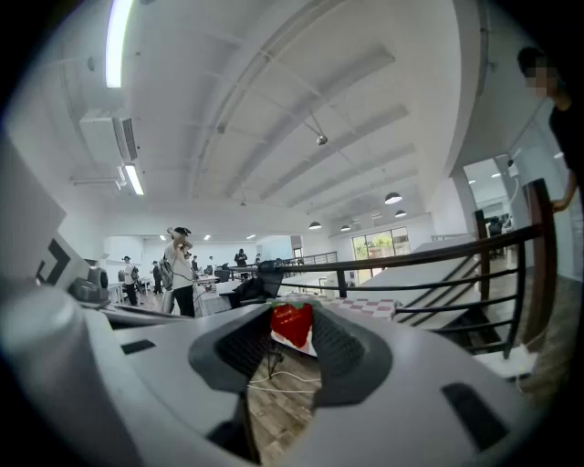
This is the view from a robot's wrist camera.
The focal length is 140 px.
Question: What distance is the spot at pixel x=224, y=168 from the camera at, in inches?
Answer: 119

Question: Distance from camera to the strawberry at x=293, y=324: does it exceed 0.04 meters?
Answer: yes

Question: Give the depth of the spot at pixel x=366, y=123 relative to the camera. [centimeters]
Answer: 234

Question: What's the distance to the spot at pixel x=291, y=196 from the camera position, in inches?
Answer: 201

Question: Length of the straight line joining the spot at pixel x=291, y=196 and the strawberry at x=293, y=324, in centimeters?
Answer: 526

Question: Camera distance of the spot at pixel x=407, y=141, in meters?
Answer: 2.55

